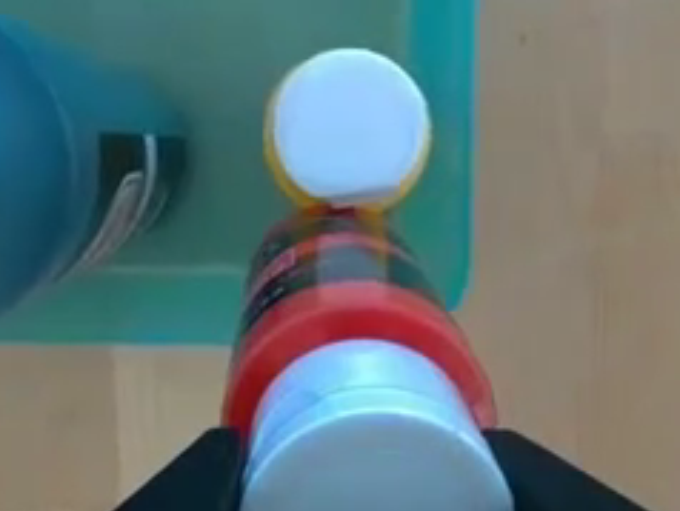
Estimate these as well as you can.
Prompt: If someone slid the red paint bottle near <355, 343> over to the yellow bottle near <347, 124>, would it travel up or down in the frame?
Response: up

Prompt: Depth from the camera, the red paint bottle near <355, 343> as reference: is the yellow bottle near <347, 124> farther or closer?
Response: farther

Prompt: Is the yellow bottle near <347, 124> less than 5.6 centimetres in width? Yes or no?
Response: yes

